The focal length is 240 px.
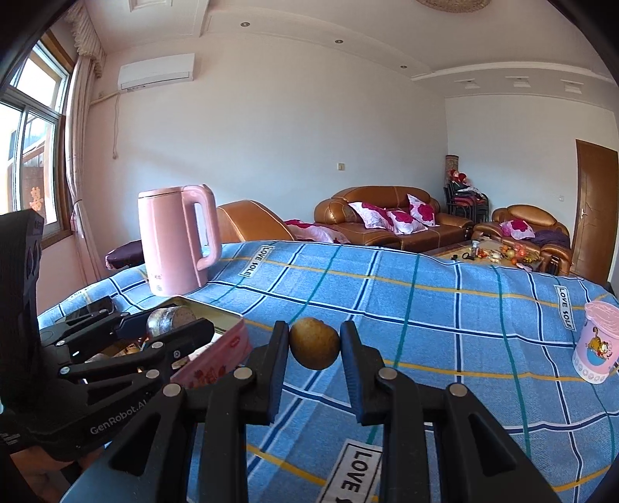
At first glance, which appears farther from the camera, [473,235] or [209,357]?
[473,235]

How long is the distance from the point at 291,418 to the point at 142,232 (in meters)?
0.44

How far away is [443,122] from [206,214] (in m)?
4.84

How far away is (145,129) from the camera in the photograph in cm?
156.2

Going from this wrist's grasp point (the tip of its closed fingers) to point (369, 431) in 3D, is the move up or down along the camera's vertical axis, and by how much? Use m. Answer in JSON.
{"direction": "down", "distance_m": 0.109}

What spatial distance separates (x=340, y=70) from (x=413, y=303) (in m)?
3.25

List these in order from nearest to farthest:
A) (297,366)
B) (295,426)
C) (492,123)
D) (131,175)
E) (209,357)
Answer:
(295,426), (209,357), (297,366), (131,175), (492,123)

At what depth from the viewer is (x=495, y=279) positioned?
314 millimetres

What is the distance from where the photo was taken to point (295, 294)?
39.8 centimetres

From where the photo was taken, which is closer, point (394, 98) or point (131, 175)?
point (131, 175)

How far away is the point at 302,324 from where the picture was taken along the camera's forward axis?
0.387 feet

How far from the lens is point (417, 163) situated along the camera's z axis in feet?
10.84

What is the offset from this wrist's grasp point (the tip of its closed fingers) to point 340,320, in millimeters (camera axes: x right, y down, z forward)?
(38, 41, 200)

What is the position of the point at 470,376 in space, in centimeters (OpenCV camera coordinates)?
(17.9, 12.4, 20.3)

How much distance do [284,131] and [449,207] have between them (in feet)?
9.47

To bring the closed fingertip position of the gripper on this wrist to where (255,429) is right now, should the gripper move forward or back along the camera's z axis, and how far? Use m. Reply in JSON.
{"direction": "forward", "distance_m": 0.042}

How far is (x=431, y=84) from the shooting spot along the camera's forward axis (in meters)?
2.81

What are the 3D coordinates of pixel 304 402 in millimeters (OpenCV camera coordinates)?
(-8, 133, 203)

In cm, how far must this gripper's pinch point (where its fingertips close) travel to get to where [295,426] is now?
11.8

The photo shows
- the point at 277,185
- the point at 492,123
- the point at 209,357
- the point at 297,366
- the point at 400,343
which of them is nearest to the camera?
the point at 209,357

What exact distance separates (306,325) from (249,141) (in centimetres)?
249.0

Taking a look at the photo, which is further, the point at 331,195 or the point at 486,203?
the point at 486,203

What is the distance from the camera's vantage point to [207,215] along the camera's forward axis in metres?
0.41

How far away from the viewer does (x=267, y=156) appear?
7.483 ft

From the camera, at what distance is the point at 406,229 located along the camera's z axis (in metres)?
2.38

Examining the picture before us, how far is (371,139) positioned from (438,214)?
143.6cm

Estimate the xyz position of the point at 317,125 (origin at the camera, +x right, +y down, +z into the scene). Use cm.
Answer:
(5.8, -163.6, 241.9)
